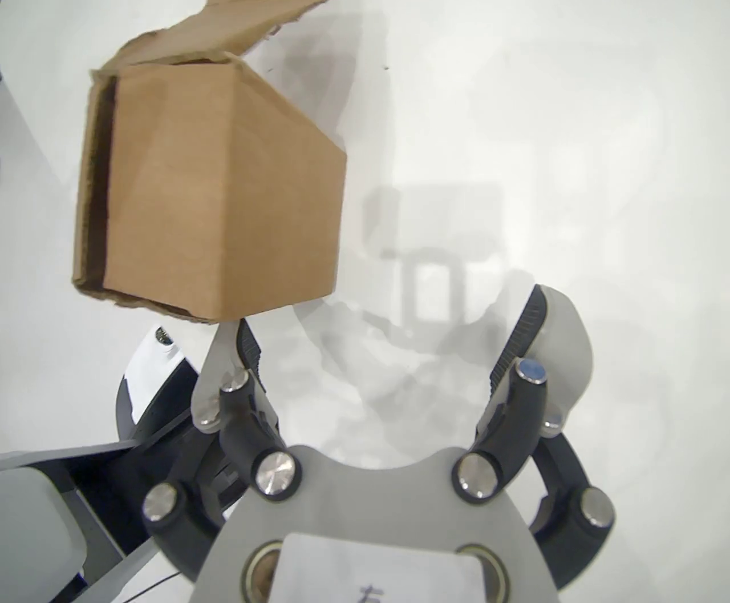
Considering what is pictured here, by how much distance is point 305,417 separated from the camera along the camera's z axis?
0.557ft

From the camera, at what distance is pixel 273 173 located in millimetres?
95

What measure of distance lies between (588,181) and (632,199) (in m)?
0.020

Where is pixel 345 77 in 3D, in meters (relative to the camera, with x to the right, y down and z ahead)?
(-0.014, -0.114, 0.145)

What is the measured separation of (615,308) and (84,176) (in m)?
0.212

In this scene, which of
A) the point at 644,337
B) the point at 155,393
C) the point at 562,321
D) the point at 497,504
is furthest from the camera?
the point at 155,393

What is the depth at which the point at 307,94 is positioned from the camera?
15.1 cm

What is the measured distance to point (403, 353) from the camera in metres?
0.149

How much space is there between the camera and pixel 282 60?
0.153 meters

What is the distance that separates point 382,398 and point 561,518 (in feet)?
0.332

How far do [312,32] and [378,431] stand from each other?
0.229 meters

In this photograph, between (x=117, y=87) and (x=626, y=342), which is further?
(x=626, y=342)

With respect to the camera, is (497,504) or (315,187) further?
(315,187)

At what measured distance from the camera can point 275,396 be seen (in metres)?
0.174

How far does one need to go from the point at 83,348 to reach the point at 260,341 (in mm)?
970

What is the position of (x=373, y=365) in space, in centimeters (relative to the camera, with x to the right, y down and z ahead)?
(0.1, 4.2, 15.4)

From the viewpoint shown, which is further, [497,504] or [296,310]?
[296,310]

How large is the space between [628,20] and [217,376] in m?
0.223

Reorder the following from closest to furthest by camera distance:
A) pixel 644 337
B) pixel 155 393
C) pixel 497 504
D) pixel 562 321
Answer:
1. pixel 497 504
2. pixel 562 321
3. pixel 644 337
4. pixel 155 393

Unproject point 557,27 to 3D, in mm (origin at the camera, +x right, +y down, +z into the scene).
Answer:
(85, -121, 118)

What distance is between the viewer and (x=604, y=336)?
124 millimetres

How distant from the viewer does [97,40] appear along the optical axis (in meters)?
0.192

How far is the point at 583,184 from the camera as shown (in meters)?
0.121
